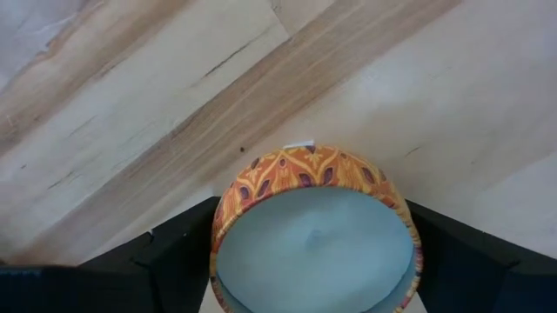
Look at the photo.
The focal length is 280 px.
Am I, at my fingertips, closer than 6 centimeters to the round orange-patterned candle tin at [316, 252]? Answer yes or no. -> Yes.
